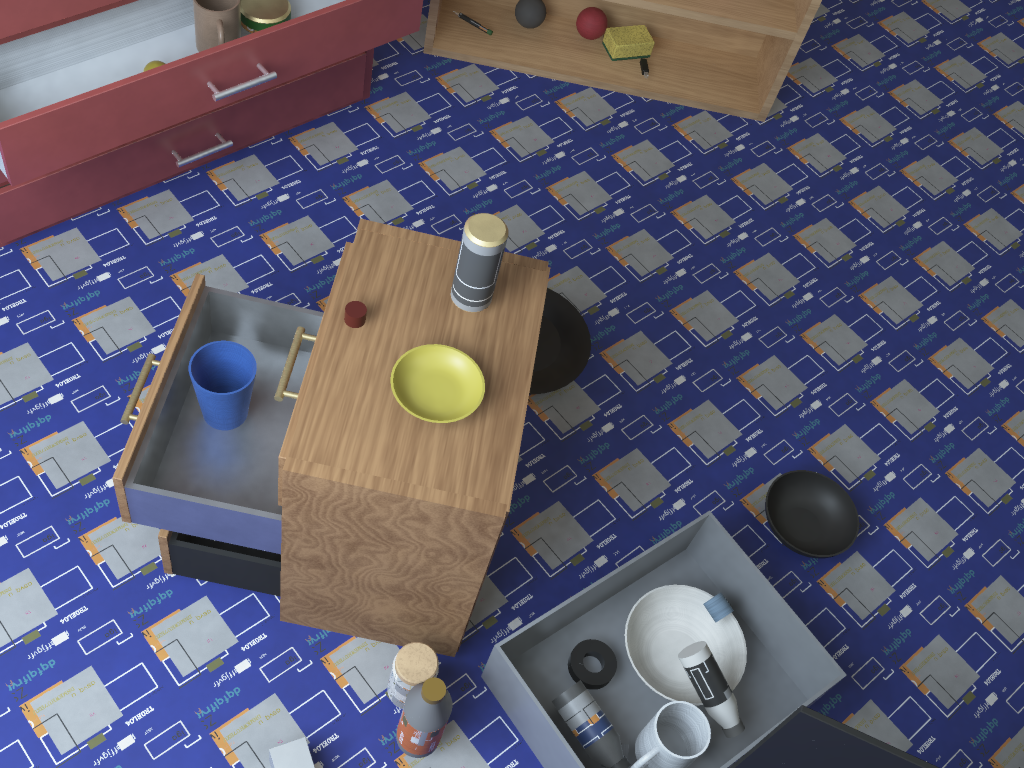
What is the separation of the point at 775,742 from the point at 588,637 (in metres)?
0.485

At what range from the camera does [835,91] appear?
2518 mm

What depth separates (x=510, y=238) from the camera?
210.6 centimetres

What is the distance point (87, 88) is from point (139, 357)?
16.60 inches

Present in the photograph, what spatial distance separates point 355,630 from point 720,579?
1.845 ft

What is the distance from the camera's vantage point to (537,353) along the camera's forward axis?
6.437ft

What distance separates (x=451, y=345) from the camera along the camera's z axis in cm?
140.6

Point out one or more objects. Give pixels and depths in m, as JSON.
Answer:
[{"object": "bowl", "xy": [675, 629], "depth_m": 1.711}, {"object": "bottle", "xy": [712, 687], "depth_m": 1.563}]

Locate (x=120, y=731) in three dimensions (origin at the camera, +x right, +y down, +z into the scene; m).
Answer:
(-0.515, 0.457, 1.498)

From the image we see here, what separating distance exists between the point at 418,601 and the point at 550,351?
61.2 centimetres

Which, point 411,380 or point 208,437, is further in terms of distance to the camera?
point 208,437

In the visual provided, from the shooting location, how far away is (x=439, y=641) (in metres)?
1.596

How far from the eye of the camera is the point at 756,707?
65.69 inches

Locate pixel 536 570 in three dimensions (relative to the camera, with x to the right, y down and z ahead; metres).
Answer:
(0.037, 0.284, 1.734)

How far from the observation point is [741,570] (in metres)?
1.693

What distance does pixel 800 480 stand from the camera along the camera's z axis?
1.879 meters

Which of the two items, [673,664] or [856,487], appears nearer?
[673,664]

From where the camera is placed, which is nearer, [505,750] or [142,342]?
[505,750]
